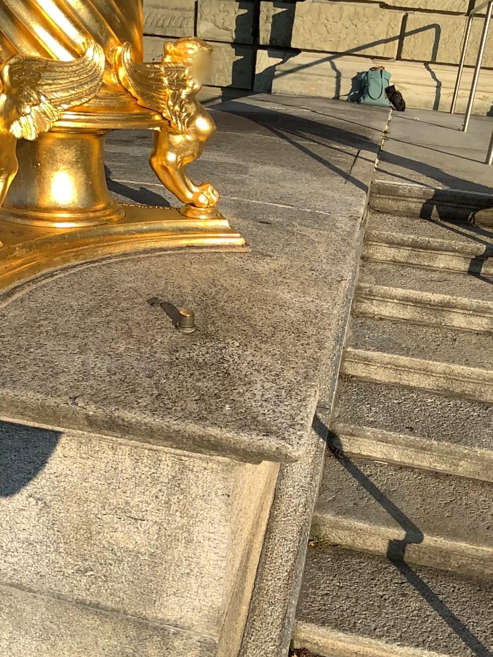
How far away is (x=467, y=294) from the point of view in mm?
2743

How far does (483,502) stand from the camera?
2067 mm

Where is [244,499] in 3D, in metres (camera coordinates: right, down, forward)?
(0.00, 0.32, 1.26)

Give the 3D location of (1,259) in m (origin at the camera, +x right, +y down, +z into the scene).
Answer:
(-0.49, -0.14, 1.35)

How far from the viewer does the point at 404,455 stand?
86.2 inches

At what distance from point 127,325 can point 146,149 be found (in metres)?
1.70

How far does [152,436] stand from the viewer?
3.29 ft

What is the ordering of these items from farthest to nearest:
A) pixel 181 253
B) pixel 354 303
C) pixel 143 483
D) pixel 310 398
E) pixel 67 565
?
pixel 354 303 > pixel 181 253 > pixel 67 565 > pixel 143 483 > pixel 310 398

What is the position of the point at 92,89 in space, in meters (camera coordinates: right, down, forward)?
(-0.32, -0.49, 1.39)

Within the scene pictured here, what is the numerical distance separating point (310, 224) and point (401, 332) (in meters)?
0.72

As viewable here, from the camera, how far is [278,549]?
1828mm

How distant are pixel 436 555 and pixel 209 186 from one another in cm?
141

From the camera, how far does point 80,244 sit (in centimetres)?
151

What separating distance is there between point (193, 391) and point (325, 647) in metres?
1.12

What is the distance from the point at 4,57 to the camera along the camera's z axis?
1354 millimetres

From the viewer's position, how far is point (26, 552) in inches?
51.3

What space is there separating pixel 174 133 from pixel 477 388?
141 cm

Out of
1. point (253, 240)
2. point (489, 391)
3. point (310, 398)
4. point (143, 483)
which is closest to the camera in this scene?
point (310, 398)

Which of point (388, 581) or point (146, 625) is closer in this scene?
point (146, 625)

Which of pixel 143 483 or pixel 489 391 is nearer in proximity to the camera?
pixel 143 483

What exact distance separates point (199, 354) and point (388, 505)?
3.74 feet

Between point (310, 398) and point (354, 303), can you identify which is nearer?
point (310, 398)

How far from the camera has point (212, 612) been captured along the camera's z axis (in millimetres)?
1261
